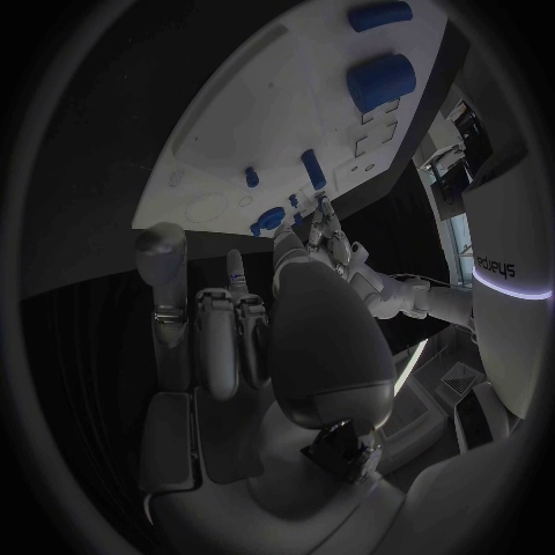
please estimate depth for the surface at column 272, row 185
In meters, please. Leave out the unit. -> 0.20
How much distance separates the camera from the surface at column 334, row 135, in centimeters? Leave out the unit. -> 16
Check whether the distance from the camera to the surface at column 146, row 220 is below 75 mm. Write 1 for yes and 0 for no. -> 0
